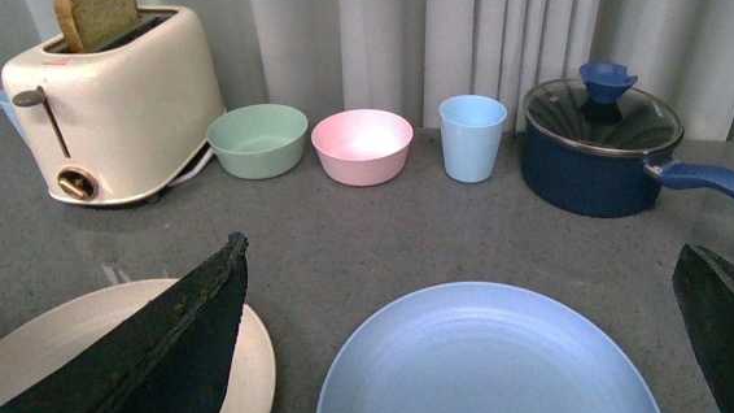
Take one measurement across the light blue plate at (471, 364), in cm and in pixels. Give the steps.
Physical size ≈ 20.9 cm
Edge pixels: (332, 364), (633, 364)
Apparent size = 633 - 332 = 301 px
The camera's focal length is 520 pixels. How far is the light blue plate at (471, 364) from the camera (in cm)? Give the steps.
Distance = focal length * physical size / apparent size = 520 * 20.9 / 301 = 36.1 cm
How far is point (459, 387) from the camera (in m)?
0.369
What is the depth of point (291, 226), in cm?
52.5
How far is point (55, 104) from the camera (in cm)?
47.4
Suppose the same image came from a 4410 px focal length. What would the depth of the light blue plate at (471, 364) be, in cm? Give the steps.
Distance = focal length * physical size / apparent size = 4410 * 20.9 / 301 = 306.2 cm
